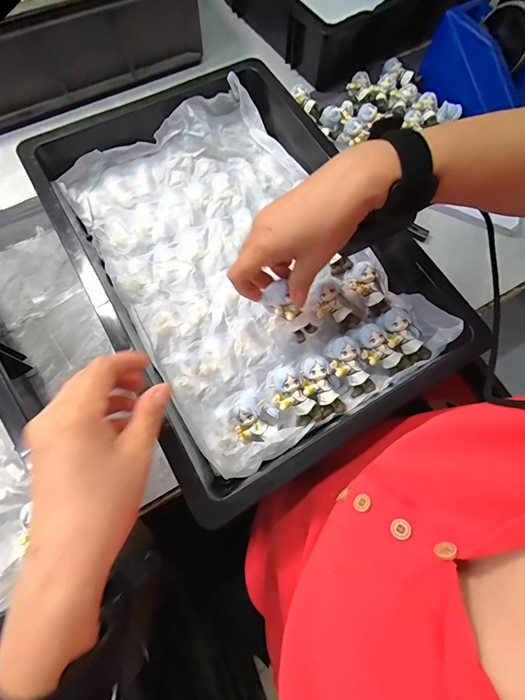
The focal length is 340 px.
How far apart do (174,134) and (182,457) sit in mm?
380

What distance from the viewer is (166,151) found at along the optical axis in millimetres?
420

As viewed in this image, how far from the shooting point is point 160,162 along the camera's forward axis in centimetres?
42.4

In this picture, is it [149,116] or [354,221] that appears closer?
[354,221]

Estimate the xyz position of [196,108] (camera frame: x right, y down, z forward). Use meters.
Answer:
(-0.079, -0.287, 0.402)

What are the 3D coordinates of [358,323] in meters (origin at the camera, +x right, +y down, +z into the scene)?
(0.103, -0.028, 0.364)

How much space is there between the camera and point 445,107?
440 millimetres

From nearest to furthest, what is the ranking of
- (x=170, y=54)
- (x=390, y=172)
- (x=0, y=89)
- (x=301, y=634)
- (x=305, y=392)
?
(x=301, y=634), (x=390, y=172), (x=305, y=392), (x=0, y=89), (x=170, y=54)

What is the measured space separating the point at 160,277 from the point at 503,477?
34.8 centimetres

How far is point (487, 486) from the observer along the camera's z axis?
7.15 inches

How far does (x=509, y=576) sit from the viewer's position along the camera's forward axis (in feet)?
0.53

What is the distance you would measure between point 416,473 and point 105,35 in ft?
1.99

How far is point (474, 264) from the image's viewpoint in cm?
40.9

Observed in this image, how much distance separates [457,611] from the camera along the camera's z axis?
0.16m

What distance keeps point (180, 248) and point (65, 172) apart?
0.15 meters

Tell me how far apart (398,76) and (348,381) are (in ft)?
1.45

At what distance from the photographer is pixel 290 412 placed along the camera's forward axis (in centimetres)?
34.3

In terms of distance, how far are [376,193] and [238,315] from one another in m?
0.19

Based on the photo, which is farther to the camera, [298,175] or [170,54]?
[170,54]

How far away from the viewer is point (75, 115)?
1.638 feet

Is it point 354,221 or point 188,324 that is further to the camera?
point 188,324

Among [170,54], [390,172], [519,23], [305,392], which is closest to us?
[390,172]

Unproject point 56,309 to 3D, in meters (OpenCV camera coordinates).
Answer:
(-0.238, -0.047, 0.392)
